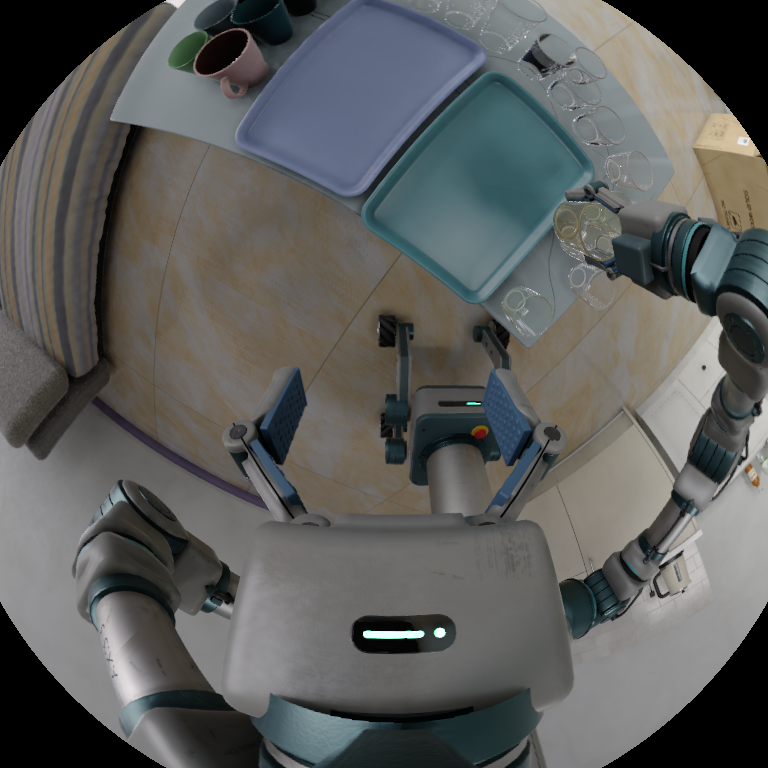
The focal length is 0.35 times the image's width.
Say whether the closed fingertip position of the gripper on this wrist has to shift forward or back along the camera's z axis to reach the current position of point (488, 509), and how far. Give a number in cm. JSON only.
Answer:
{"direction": "back", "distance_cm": 5.7}

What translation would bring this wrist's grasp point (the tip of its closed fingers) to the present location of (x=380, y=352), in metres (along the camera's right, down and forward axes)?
(-0.019, -0.118, 0.850)

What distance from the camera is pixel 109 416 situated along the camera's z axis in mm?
1219

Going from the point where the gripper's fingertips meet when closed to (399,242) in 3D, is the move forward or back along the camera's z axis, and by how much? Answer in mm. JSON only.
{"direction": "forward", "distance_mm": 211}

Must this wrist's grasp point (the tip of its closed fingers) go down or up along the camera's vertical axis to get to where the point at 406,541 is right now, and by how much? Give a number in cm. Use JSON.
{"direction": "down", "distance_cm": 3.2}

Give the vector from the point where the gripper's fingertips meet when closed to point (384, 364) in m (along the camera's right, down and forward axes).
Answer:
(-0.004, -0.076, 0.881)

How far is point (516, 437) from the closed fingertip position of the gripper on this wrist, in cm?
6.5

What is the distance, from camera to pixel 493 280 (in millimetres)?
376

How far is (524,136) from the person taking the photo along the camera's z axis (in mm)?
232

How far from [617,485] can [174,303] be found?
2302 millimetres

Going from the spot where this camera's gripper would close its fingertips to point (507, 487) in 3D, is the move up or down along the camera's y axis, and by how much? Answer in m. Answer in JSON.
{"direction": "down", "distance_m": 0.031}

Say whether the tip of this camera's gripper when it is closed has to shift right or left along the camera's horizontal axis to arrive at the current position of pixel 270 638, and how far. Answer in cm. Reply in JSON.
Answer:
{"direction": "left", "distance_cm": 2.7}

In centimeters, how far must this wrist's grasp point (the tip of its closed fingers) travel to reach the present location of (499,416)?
5.4

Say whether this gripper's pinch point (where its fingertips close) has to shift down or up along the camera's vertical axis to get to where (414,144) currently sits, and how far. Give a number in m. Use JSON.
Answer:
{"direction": "up", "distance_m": 0.322}

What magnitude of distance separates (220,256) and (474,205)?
0.863 metres

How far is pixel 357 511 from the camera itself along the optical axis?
1.752 metres

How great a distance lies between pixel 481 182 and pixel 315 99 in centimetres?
27.6

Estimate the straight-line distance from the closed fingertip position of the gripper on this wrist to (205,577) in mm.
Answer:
263

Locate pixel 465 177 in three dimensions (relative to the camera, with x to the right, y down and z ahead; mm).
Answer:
(117, -296, 288)

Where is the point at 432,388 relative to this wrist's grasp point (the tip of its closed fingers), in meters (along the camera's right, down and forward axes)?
(0.129, 0.012, 0.598)
